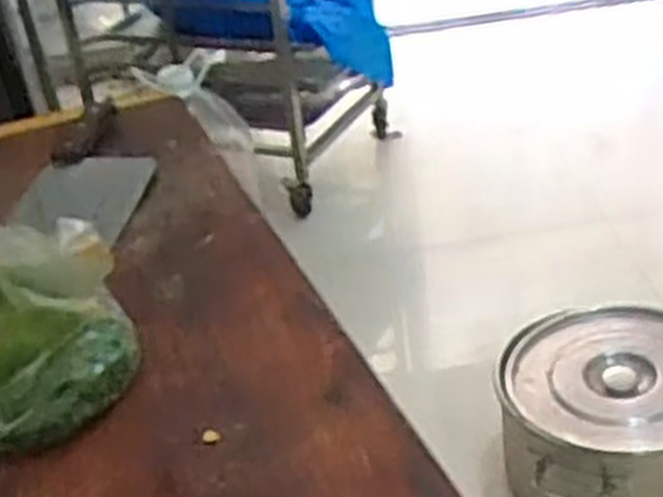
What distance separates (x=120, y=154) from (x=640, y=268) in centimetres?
176.5

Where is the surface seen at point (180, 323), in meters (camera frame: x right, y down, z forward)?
(-0.120, 0.060, 0.791)

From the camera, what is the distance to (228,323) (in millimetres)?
790

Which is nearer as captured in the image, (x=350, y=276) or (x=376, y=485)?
(x=376, y=485)

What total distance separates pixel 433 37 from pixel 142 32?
94.9 cm

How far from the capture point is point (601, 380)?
5.008ft

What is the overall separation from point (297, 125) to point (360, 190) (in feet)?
0.936

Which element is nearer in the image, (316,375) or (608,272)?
(316,375)

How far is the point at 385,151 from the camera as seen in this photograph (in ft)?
8.145

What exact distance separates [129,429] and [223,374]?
3.36 inches

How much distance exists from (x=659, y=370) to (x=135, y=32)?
1.252 meters

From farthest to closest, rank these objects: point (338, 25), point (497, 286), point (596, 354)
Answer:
point (497, 286)
point (338, 25)
point (596, 354)

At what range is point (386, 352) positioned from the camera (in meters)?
2.717

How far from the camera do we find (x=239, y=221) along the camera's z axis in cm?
91.6

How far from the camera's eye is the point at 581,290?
2565 mm

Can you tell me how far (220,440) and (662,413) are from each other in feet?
3.095

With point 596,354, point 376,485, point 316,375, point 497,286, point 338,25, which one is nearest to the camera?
point 376,485

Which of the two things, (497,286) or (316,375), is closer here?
(316,375)

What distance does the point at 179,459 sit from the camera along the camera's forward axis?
26.25 inches

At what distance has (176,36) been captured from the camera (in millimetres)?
2105

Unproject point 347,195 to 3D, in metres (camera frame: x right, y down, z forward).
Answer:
(0.041, -0.127, 2.386)

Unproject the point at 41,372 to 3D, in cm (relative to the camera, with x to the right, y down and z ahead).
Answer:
(-19.8, 8.5, 68.2)

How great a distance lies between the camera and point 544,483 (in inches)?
56.99
